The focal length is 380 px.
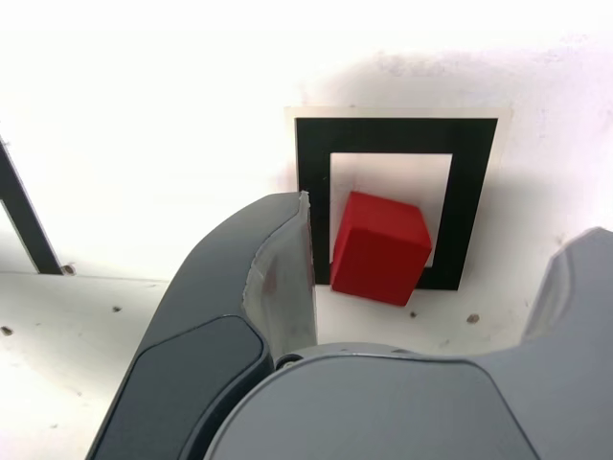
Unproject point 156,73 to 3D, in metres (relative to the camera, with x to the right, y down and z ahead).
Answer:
(-0.073, -0.078, 0.183)

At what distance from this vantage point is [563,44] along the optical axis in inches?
6.23

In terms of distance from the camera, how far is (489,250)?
214mm

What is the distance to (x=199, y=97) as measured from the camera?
0.187 m

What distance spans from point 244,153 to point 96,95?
0.269ft

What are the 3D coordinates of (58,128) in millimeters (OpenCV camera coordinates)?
(-135, -56, 204)

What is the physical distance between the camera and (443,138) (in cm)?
18.4

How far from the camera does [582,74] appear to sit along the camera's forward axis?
16.3 cm

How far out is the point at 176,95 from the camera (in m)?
0.188

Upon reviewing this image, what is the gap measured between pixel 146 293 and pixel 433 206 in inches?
7.83

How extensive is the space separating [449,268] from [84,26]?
231 mm

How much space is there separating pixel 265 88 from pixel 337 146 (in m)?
0.045

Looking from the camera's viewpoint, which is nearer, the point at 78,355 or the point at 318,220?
the point at 318,220

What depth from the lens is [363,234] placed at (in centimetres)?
17.3

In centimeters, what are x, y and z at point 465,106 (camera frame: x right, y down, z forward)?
(7.6, -5.8, 17.6)

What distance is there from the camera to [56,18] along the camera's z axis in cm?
17.6

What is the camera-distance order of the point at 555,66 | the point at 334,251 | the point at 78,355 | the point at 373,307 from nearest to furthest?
the point at 555,66, the point at 334,251, the point at 373,307, the point at 78,355

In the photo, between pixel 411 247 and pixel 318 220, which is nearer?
pixel 411 247

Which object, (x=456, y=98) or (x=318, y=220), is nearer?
(x=456, y=98)

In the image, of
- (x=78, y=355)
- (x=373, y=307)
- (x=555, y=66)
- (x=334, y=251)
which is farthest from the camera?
(x=78, y=355)

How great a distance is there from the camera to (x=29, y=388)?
13.45 inches

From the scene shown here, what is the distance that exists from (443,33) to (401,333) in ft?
0.595

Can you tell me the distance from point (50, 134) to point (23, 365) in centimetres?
23.2
